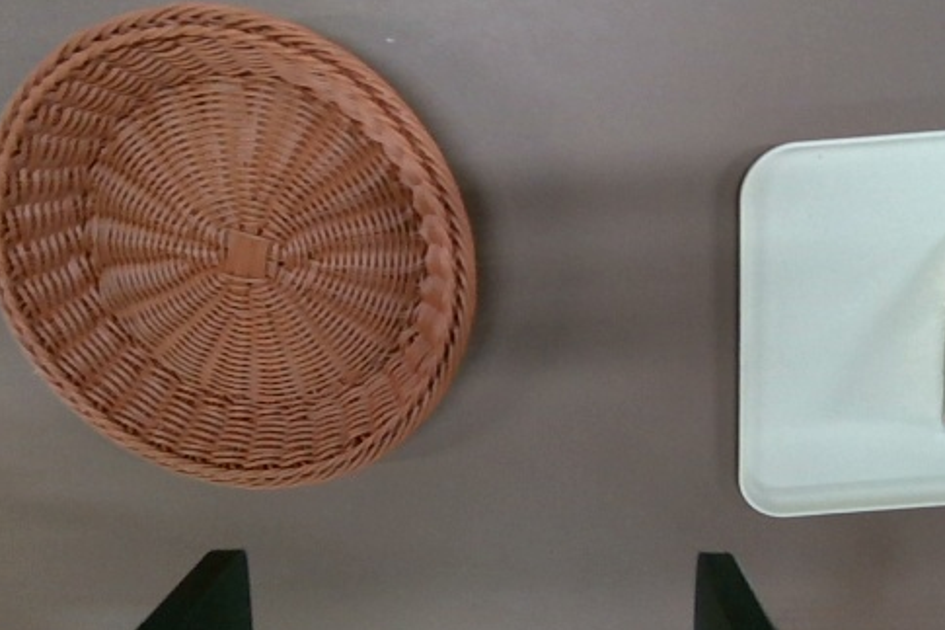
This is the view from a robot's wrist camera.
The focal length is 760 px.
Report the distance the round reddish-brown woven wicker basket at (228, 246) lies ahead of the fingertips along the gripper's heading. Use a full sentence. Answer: Along the gripper's pointing direction, the round reddish-brown woven wicker basket at (228, 246) lies ahead of the fingertips by 332 mm.
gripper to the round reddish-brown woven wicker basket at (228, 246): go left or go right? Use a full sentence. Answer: With respect to the fingers, the round reddish-brown woven wicker basket at (228, 246) is located on the left.
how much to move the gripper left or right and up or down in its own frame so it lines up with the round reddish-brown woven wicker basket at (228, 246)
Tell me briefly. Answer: Move 182 mm left and 45 mm up.
